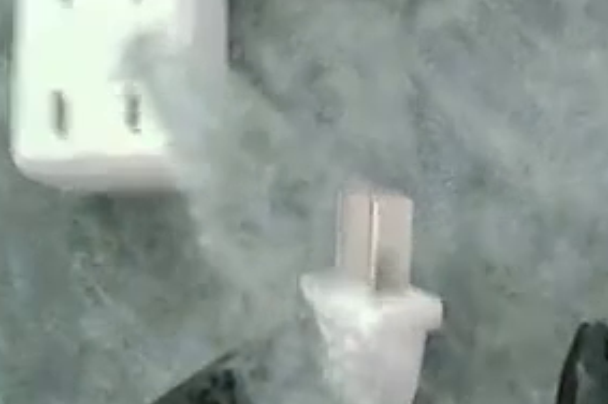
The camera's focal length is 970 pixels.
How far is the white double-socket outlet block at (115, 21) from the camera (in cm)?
15.2
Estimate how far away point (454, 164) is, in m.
0.159
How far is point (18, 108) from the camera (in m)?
0.154
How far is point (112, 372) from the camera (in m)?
0.164
